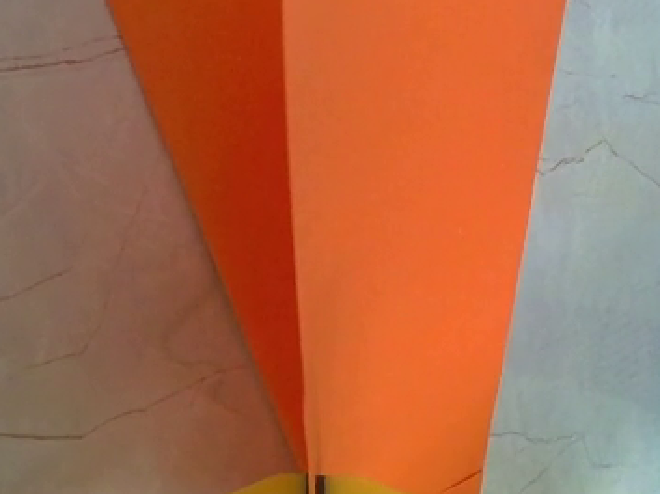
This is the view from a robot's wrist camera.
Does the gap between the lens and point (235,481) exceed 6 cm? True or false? true
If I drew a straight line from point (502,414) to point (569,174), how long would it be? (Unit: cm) 6.4 cm
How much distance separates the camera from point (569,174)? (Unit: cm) 19.0 cm
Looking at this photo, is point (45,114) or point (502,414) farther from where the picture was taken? point (502,414)
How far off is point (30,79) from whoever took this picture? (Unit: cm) 9.0 cm
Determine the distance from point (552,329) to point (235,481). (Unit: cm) 10.6 cm
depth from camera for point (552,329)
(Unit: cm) 19.6 cm
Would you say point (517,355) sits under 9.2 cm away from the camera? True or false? false
